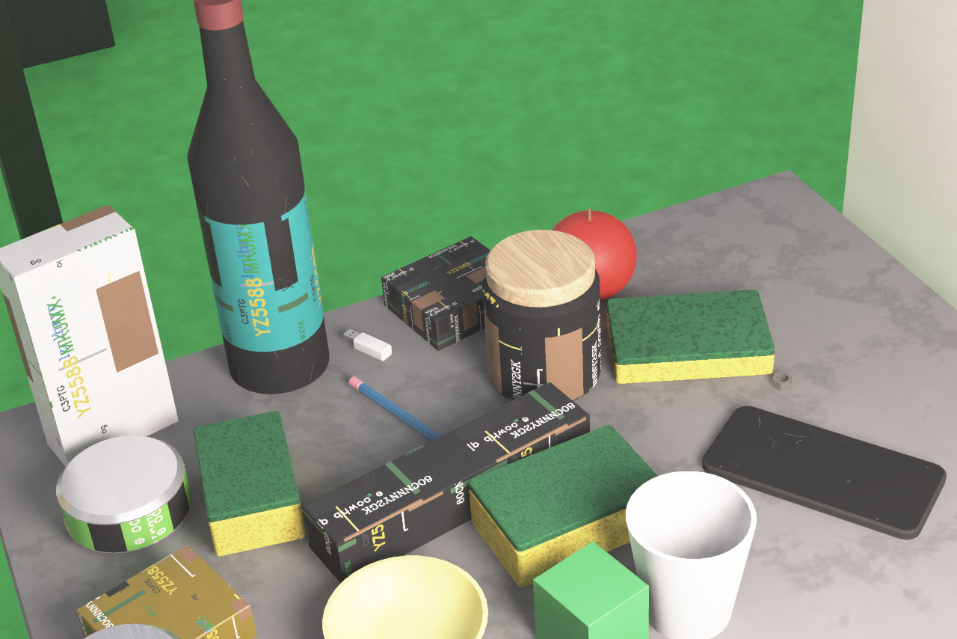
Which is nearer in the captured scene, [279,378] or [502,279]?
[502,279]

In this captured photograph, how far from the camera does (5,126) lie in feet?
7.288

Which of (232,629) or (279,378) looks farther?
(279,378)

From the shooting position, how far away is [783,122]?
3.028 meters

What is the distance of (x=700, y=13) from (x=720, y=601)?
8.663 feet

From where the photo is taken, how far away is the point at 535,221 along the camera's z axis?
9.203 feet

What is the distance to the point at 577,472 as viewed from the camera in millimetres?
1015

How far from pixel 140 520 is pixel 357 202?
1903mm

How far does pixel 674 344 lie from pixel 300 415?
0.275 meters

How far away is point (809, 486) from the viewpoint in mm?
1036

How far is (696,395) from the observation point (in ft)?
3.701

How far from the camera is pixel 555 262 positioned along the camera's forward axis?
1087 mm

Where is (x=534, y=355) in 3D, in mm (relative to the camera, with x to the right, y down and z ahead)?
(39, 25, 1091)

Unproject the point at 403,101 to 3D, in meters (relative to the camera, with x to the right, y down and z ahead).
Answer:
(-0.152, -0.441, 3.178)

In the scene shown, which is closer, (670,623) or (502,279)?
(670,623)

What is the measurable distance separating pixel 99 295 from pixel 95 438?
0.373ft

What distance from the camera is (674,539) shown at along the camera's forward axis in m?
0.970
